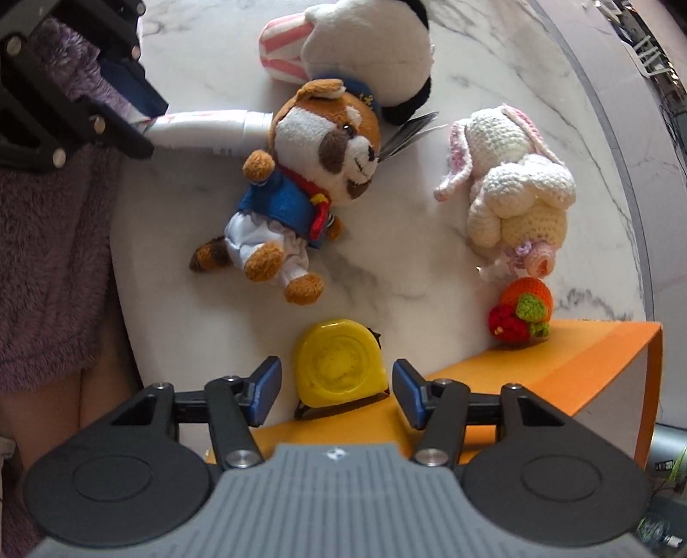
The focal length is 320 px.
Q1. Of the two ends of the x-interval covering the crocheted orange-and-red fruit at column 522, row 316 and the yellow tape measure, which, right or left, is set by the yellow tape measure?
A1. left

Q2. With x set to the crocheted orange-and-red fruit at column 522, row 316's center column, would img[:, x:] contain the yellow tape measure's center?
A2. no

